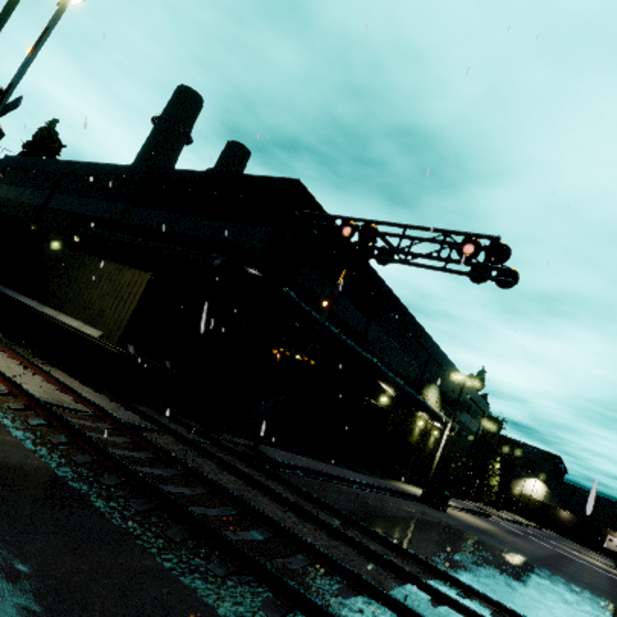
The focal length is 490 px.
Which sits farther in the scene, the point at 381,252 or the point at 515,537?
the point at 515,537

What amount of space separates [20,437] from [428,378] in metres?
35.6

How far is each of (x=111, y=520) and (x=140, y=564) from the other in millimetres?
1118

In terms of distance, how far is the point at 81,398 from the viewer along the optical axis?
1197 centimetres

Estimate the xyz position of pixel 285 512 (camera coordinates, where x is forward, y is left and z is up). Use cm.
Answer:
(979, 47, -411)

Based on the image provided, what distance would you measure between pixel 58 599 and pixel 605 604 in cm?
2488

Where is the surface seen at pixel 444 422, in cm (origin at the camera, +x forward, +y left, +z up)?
(4069, -1117, -947)

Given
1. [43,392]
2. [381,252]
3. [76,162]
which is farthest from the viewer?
[76,162]

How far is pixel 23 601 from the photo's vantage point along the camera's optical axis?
3.90 metres

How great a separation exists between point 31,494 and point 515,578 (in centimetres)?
1700

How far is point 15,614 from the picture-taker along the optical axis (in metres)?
3.70

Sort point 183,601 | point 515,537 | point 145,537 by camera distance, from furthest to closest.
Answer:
point 515,537 → point 145,537 → point 183,601

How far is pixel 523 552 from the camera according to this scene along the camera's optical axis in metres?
28.5

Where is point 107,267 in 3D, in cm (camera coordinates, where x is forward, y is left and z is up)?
(1744, 730, 148)

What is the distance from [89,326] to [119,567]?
12778 mm

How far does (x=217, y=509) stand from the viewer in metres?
8.35

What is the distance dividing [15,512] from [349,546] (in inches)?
264

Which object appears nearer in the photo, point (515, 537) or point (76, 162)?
point (76, 162)

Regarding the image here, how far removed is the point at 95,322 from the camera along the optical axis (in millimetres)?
16572

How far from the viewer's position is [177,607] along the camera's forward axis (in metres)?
4.91

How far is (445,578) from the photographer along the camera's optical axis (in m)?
10.9

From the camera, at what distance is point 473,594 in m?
10.5

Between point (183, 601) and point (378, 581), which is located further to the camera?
point (378, 581)
